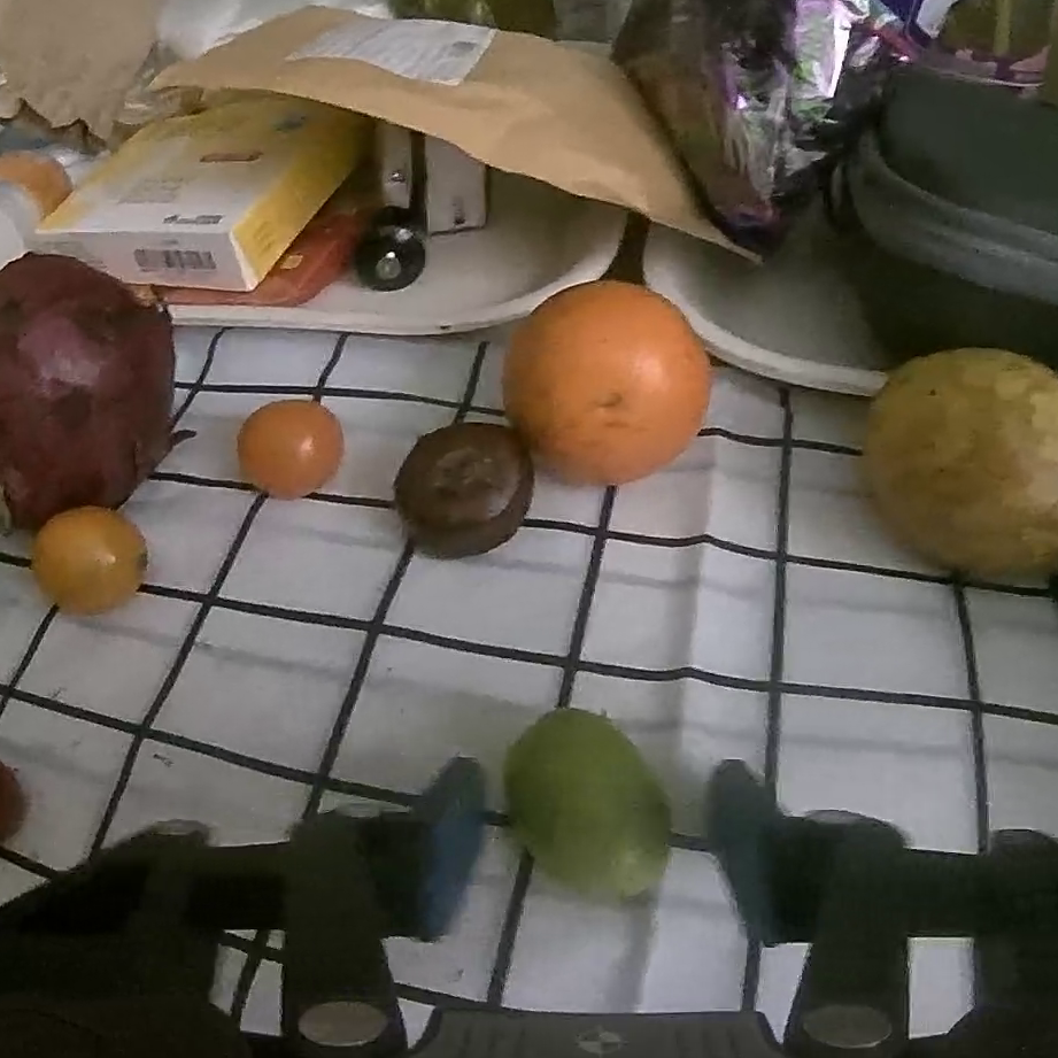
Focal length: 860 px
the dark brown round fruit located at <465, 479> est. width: 34 millimeters
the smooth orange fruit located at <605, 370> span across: 47 millimeters
